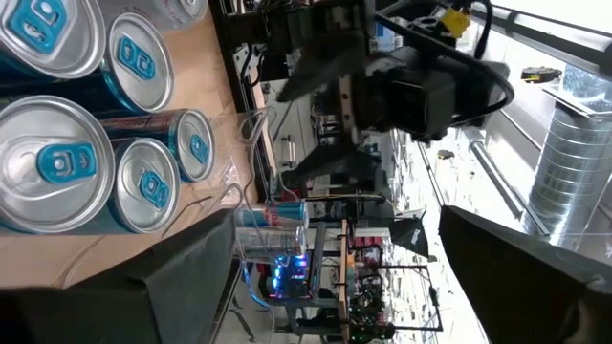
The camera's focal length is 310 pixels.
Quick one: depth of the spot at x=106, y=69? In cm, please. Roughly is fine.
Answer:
about 15 centimetres
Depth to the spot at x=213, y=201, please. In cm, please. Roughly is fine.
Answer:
about 51 centimetres
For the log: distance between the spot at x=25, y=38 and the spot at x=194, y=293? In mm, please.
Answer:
about 110 millimetres
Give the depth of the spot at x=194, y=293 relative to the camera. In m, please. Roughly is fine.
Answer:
about 0.08 metres
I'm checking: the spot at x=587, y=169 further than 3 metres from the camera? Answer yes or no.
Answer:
no
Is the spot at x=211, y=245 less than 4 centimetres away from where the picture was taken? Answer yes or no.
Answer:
no
